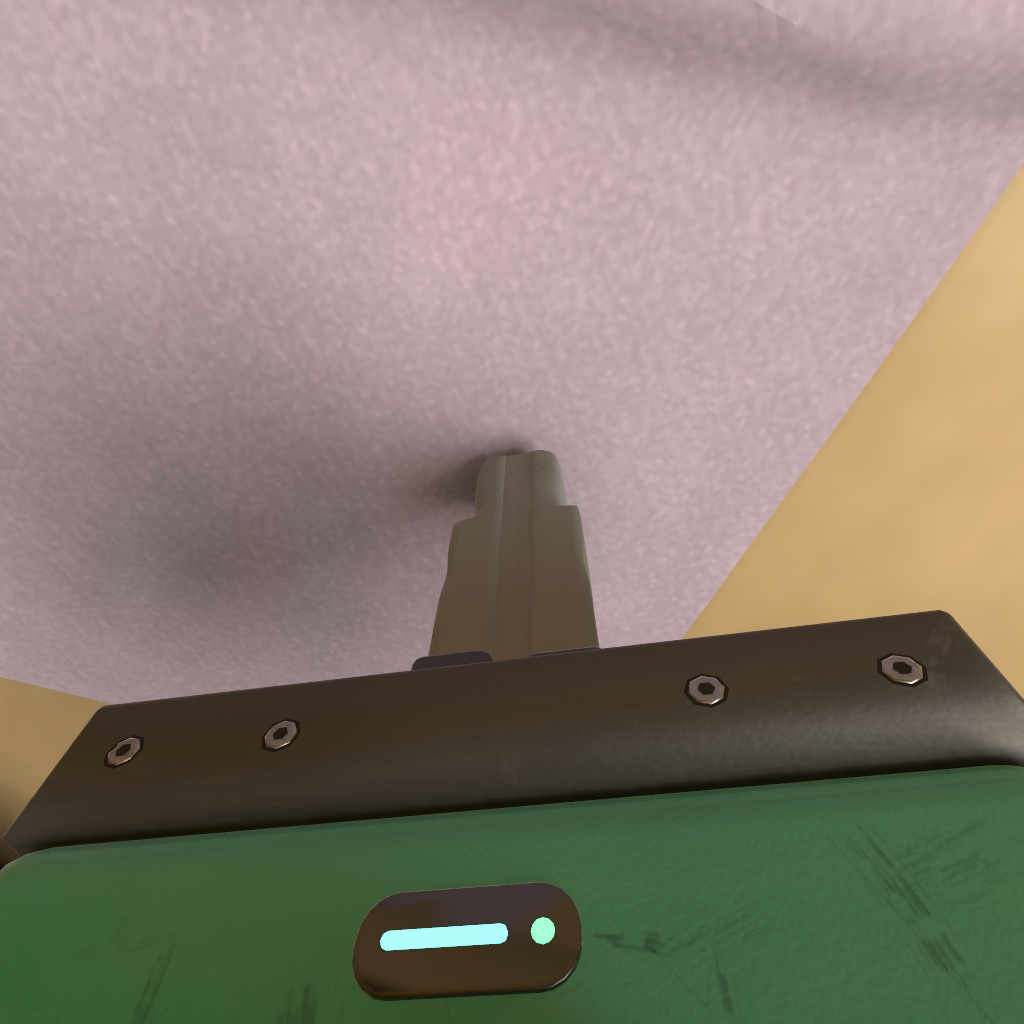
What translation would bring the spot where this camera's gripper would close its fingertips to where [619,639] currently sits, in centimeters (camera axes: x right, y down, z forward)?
(3.2, 4.9, 3.9)

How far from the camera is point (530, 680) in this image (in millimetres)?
75

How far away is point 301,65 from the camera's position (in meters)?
0.12

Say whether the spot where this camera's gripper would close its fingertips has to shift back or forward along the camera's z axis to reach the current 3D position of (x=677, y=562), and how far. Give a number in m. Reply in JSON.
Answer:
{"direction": "forward", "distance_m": 0.022}

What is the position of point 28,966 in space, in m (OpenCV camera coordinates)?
(-0.044, 0.041, 0.056)

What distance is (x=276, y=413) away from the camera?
0.16 m

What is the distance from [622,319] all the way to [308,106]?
0.08m

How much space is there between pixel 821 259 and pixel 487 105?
0.264ft

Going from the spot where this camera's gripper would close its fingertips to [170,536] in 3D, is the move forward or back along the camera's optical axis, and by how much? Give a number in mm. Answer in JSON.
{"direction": "forward", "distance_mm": 21}

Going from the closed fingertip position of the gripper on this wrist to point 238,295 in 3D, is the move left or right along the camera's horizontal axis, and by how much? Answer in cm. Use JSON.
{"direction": "left", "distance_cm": 6.8}

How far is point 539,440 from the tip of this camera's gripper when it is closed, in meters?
0.01

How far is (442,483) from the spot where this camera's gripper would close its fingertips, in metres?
0.02

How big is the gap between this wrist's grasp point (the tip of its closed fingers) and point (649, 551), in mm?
47

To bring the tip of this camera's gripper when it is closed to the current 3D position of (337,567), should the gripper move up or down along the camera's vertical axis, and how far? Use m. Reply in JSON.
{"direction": "down", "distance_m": 0.024}

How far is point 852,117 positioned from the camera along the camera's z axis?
0.12 m

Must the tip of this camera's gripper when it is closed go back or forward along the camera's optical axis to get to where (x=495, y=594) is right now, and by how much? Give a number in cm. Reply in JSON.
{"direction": "back", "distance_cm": 5.4}

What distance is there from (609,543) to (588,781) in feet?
0.41

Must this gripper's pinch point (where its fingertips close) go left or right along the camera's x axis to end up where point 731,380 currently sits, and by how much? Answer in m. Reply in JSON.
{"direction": "right", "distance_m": 0.052}

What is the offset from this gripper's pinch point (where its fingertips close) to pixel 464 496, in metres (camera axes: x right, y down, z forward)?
(-0.017, 0.002, 0.011)

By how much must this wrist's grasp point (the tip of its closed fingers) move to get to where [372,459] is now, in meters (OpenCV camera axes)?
(-0.041, -0.007, 0.005)
